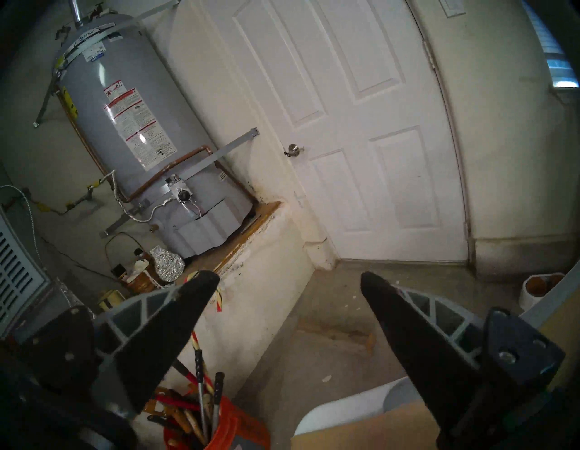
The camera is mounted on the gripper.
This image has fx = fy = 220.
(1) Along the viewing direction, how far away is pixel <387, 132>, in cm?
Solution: 90.1 cm.
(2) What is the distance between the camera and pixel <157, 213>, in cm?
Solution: 111.9 cm.
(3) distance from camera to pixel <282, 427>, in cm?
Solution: 86.4 cm.
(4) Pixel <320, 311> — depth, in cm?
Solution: 133.5 cm.
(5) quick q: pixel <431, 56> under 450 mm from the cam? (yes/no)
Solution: No.
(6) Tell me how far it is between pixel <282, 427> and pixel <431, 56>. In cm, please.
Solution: 160.2 cm.
